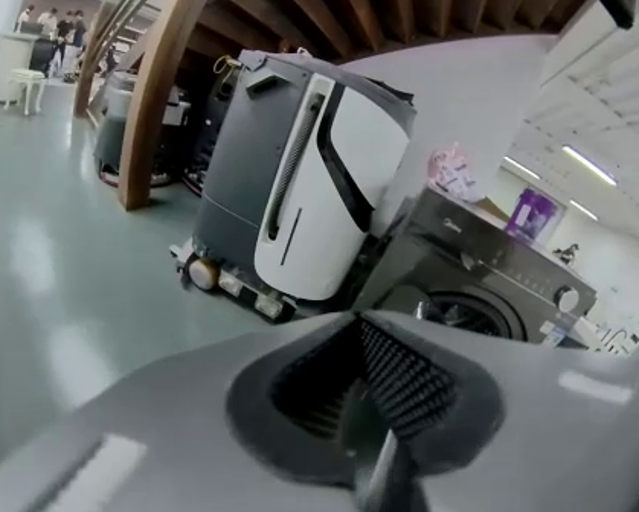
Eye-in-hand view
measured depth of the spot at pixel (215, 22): 90.4 cm
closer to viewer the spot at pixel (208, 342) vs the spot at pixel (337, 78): the spot at pixel (337, 78)
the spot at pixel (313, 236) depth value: 79.4 cm
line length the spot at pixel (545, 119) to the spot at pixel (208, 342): 463.8 cm
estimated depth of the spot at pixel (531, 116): 227.9 cm
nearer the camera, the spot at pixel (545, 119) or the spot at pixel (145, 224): the spot at pixel (145, 224)
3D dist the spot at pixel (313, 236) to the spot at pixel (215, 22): 146.5 cm
